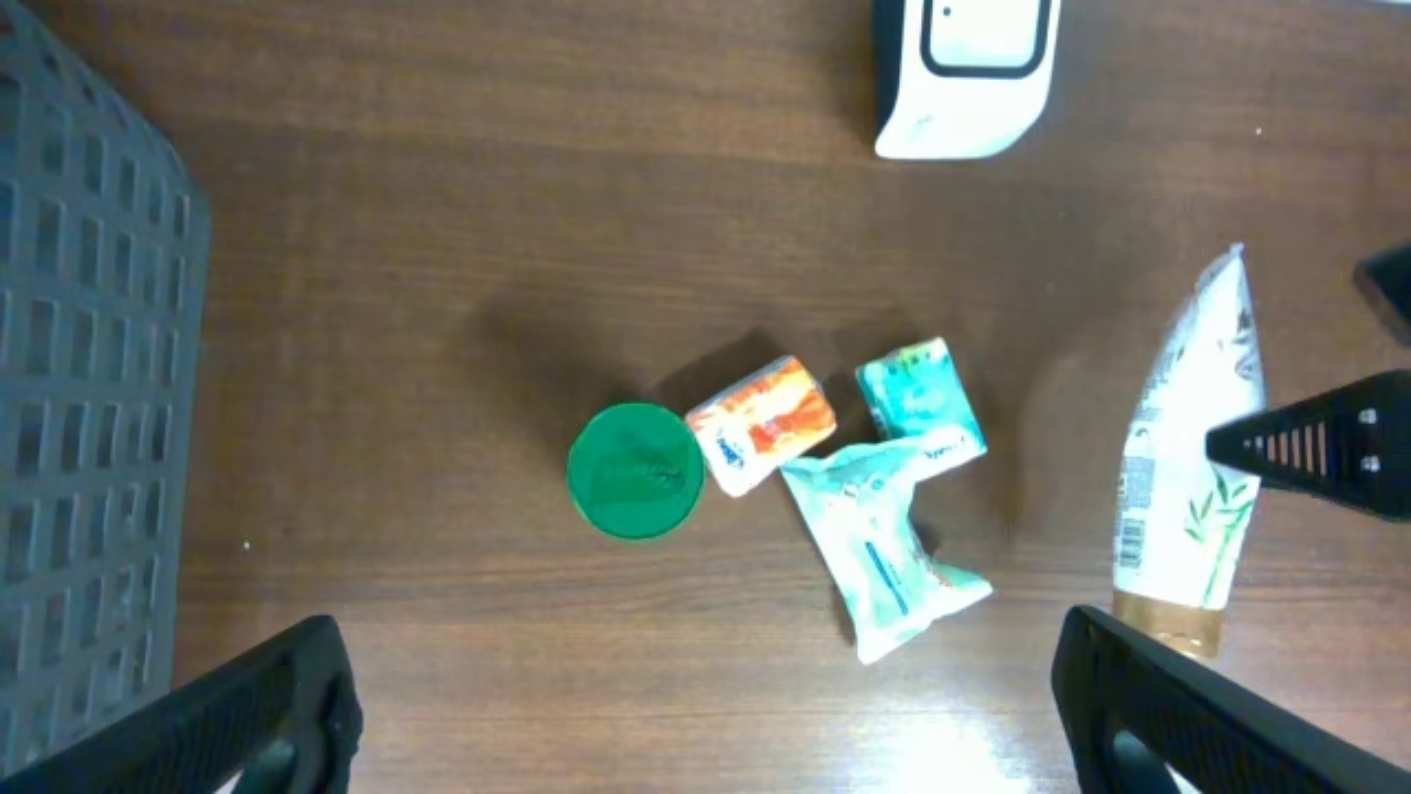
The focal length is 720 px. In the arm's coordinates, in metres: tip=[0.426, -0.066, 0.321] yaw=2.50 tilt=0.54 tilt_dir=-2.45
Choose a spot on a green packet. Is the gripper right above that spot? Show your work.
Green packet: pixel (854, 486)
Going straight down, the gripper lands at: (634, 503)
Gap right in the picture ~ 0.124 m
Gap up in the picture ~ 0.006 m
Picture right, in the arm's axes = (cos(yaw), sin(yaw)) = (cos(2.50), sin(2.50)) = (-0.801, 0.598)
Picture up, in the arm's axes = (-sin(yaw), cos(yaw)) = (-0.598, -0.801)
Move = gap right * picture right + gap up * picture up = 0.124 * (-0.801, 0.598) + 0.006 * (-0.598, -0.801) = (-0.103, 0.069) m
Goal = tip + move = (0.426, -0.066) + (-0.103, 0.069) = (0.323, 0.003) m
Distance to move = sqrt((-0.103)**2 + 0.069**2) = 0.124 m
Lined up (within 0.02 m)? 0.124 >= 0.02, so no
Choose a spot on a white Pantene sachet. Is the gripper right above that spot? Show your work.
White Pantene sachet: pixel (1182, 495)
Going straight down, the gripper lands at: (634, 503)
Gap right in the picture ~ 0.281 m
Gap up in the picture ~ 0.004 m
Picture right, in the arm's axes = (cos(yaw), sin(yaw)) = (cos(2.50), sin(2.50)) = (-0.801, 0.598)
Picture up, in the arm's axes = (-sin(yaw), cos(yaw)) = (-0.598, -0.801)
Move = gap right * picture right + gap up * picture up = 0.281 * (-0.801, 0.598) + 0.004 * (-0.598, -0.801) = (-0.227, 0.165) m
Goal = tip + move = (0.426, -0.066) + (-0.227, 0.165) = (0.199, 0.099) m
Distance to move = sqrt((-0.227)**2 + 0.165**2) = 0.281 m
Lined up (within 0.02 m)? 0.281 >= 0.02, so no
